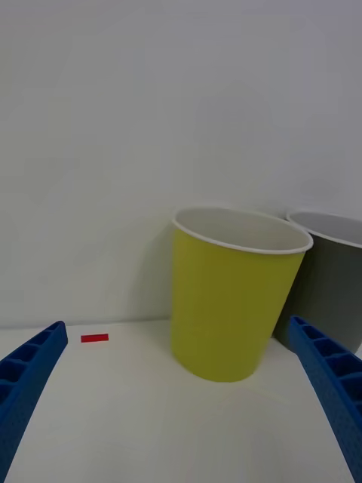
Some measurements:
40 centimetres of clearance, enough for the light green bin?
Yes
Give an estimate of the overall length of the light green bin. I need it in cm.
27.8 centimetres
What distance is there between the light green bin @ column 230, row 301 and the red marker @ column 94, row 338 in cm?
25.6 centimetres
What's the range from the camera to the red marker in cm?
50.3 centimetres
